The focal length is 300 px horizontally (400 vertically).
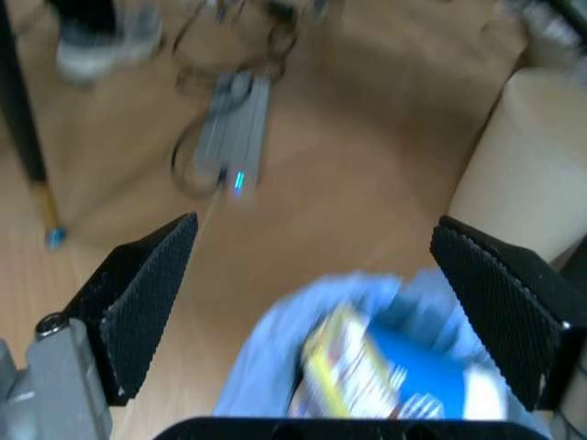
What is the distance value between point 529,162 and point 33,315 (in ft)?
2.613

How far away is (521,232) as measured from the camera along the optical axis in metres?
0.514

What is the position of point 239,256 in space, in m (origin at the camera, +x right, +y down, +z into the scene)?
(-0.099, 0.051, 0.568)

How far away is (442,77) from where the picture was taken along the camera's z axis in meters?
1.040

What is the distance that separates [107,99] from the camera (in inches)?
28.83

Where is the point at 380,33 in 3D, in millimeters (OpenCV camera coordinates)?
(339, -540, 1143)

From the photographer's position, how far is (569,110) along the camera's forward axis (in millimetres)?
501

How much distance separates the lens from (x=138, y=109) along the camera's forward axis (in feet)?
2.392

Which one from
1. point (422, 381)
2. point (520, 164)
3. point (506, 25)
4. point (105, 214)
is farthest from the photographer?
point (506, 25)

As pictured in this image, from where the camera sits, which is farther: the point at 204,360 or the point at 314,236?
the point at 314,236

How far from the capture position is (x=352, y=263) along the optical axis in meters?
0.595

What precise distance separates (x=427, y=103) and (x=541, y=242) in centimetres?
52.7

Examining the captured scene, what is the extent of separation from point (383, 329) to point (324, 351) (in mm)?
62

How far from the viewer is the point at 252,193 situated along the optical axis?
0.647 meters

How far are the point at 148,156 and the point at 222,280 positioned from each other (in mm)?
296

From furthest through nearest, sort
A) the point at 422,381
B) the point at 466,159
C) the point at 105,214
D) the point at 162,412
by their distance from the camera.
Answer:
the point at 466,159
the point at 105,214
the point at 162,412
the point at 422,381

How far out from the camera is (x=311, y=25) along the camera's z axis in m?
1.086

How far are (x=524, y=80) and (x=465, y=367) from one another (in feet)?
1.565

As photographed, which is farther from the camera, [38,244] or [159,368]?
[38,244]

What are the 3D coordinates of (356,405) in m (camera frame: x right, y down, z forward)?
(0.049, 0.105, 0.224)

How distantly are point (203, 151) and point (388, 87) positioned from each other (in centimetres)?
62.5

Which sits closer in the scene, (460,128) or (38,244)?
(38,244)

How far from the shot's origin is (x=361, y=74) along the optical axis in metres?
0.964
